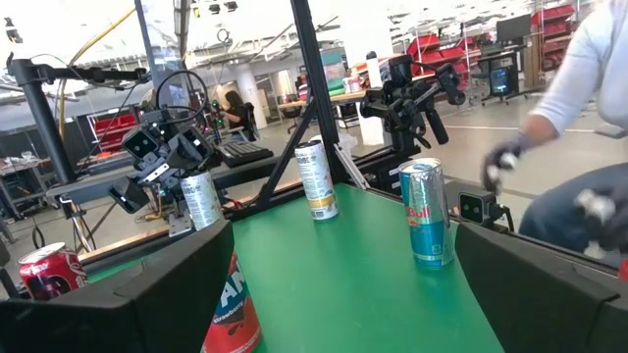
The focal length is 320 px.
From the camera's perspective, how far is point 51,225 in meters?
3.28

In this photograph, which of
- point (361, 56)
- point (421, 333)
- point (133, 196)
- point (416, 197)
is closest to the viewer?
point (421, 333)

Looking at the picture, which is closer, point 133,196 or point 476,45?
point 133,196

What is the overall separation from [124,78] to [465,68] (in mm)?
4431

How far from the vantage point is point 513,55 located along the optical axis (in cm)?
422.6

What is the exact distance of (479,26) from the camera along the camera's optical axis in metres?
4.27

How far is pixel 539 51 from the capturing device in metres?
4.25

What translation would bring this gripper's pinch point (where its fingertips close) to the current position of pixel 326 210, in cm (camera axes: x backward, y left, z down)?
(-50.9, -0.8, 4.0)

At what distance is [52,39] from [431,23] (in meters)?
4.53

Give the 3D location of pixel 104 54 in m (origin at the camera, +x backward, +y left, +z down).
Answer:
(-3.450, 2.329, -1.375)

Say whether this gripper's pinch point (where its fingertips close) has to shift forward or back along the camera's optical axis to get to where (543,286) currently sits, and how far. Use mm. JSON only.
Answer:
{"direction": "back", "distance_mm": 38}

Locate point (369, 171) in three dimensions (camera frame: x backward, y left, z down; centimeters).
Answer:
(-82.9, -13.7, -2.2)

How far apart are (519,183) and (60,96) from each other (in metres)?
2.87

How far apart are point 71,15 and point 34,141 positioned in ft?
5.65

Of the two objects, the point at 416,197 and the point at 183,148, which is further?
the point at 183,148

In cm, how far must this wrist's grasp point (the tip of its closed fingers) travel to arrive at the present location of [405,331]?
25.8

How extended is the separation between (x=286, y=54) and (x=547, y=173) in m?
3.12

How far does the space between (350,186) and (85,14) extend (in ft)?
13.66

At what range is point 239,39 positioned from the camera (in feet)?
12.74

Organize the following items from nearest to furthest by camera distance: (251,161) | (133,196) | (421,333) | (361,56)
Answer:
(421,333), (133,196), (251,161), (361,56)

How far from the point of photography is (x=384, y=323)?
1.094 ft

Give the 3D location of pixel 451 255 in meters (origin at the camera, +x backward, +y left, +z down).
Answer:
(-0.404, -0.172, 0.097)

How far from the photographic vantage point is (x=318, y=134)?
33.90 inches

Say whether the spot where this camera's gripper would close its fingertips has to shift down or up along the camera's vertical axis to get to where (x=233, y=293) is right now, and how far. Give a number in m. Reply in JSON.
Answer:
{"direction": "down", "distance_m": 0.098}

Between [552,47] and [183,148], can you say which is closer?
[183,148]

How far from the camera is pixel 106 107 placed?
4.06 metres

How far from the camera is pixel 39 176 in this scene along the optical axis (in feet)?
12.52
